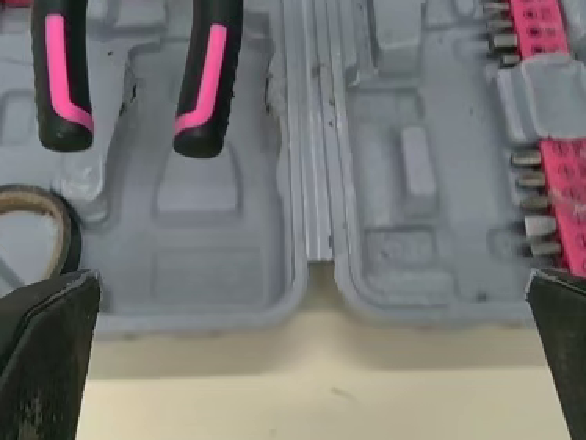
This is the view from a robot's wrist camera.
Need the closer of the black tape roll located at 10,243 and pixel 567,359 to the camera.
pixel 567,359
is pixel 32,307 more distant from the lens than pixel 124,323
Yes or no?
no
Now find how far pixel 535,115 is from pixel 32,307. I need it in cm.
~17 cm
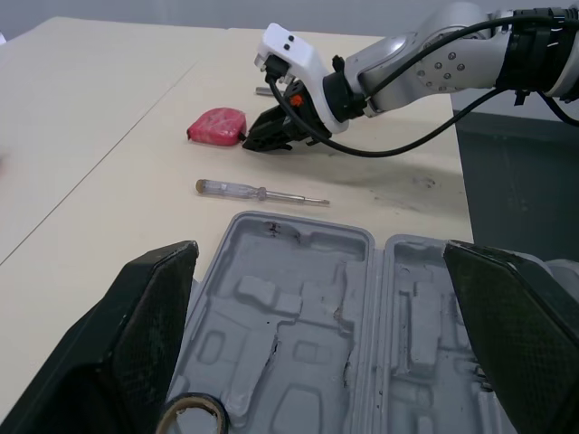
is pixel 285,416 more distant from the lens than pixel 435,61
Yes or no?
no
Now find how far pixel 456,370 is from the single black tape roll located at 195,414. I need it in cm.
~16 cm
